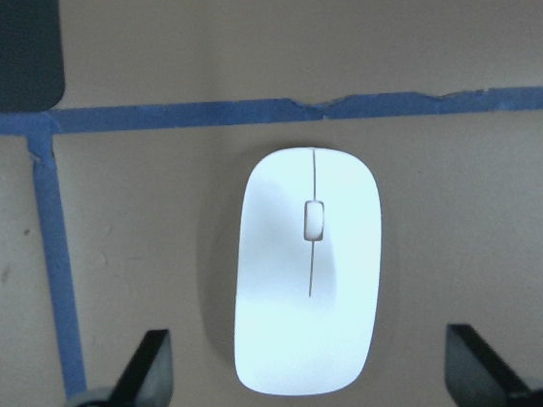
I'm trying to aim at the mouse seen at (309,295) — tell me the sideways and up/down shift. right by 0.4cm / up by 0.0cm
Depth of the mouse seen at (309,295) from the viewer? 19.8cm
